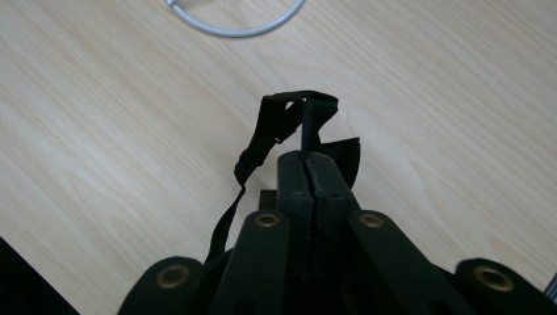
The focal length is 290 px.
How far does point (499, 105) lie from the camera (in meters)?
0.247

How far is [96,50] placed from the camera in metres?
0.237

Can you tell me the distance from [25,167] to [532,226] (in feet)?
1.349

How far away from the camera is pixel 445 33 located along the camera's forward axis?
25.3 centimetres

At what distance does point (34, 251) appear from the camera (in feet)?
0.696

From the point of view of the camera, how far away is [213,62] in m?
0.239

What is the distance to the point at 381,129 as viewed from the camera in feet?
0.782

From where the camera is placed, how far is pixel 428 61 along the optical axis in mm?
249

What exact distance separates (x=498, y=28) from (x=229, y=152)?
0.267 m

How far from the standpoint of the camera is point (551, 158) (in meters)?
0.243

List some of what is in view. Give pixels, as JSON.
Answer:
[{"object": "black strap", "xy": [276, 131]}]

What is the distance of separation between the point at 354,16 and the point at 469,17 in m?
0.107

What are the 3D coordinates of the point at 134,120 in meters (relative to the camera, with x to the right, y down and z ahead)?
(-0.115, -0.031, 0.230)

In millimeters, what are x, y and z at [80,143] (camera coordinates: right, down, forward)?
(-156, -12, 225)

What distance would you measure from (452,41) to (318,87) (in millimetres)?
130

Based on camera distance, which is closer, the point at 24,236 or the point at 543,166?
the point at 24,236

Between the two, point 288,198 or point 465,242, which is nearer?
point 288,198
